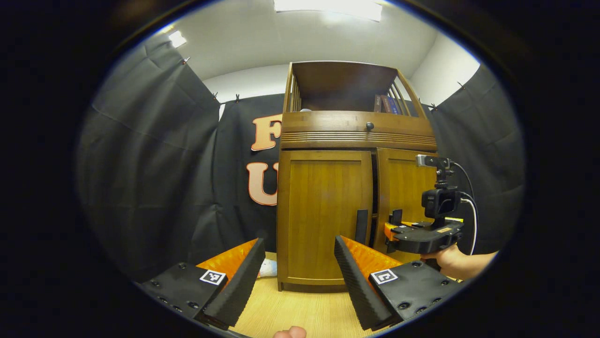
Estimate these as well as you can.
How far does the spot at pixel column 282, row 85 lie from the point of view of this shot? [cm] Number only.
185.5
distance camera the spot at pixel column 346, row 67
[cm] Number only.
60.4
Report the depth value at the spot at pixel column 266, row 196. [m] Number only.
0.973
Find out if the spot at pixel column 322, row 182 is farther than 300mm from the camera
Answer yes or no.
yes
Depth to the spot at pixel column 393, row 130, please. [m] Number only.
0.416
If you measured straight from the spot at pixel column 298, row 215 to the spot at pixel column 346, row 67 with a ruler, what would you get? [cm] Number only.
85.2
